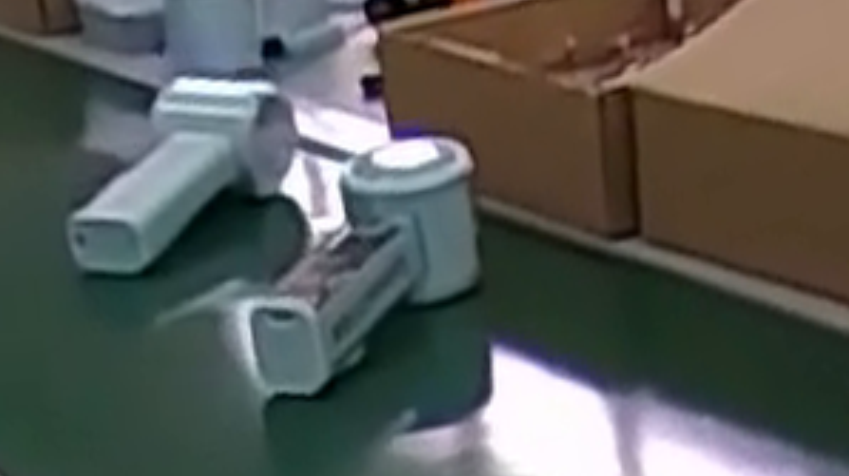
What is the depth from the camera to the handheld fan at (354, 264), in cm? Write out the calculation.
Opposite edges: (240, 328), (474, 169)
Physical size across the line of sight ≈ 11.8 cm
Apparent size = √((474 − 240)² + (328 − 169)²) = 283 px
Focal length ≈ 2220 px
Distance from the camera = focal length × physical size / apparent size = 2220 × 11.8 / 283 = 92.6 cm
